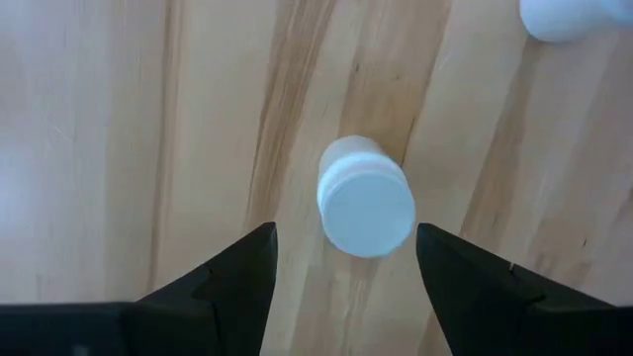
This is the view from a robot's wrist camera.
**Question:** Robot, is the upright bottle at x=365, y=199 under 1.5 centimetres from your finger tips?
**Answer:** No.

